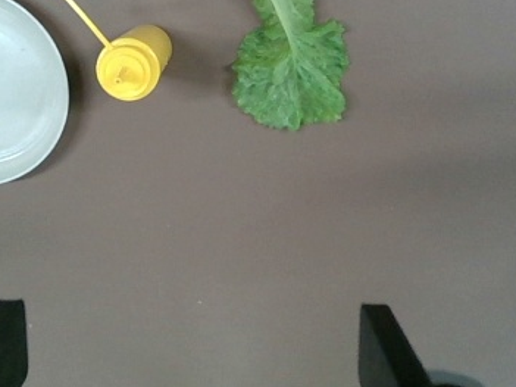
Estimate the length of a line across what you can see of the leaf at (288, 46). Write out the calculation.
Physical span ≈ 10.2 cm
Opposite edges: (241, 43), (345, 50)
Span in pixels = √((345 - 241)² + (50 - 43)²) = 104 px
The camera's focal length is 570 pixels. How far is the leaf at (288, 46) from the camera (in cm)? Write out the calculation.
Distance = focal length · physical span / span in pixels = 570 · 10.2 / 104 = 55.9 cm
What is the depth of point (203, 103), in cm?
57.6
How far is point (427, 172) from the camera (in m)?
0.592
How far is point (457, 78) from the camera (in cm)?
56.9
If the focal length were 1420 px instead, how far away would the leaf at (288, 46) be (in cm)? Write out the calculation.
Distance = focal length · physical span / span in pixels = 1420 · 10.2 / 104 = 139.3 cm
